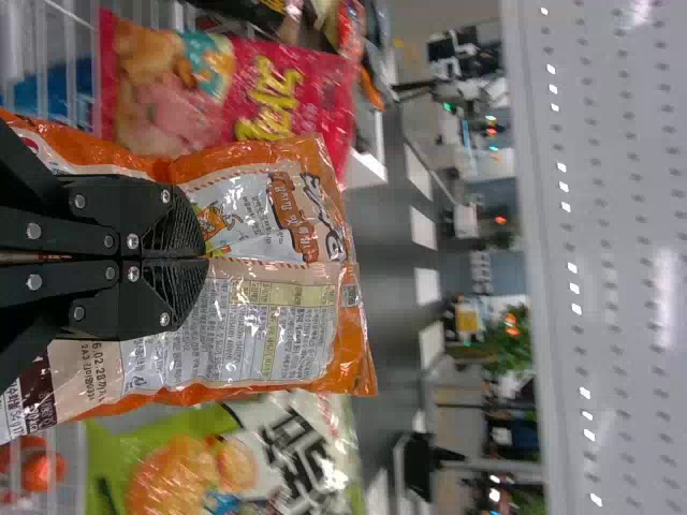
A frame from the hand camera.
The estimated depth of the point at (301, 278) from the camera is 8.2 inches.
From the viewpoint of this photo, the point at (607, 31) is 12.6 inches away.
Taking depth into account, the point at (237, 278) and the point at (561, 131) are 11.0 inches apart.
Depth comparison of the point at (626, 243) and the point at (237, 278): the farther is the point at (626, 243).
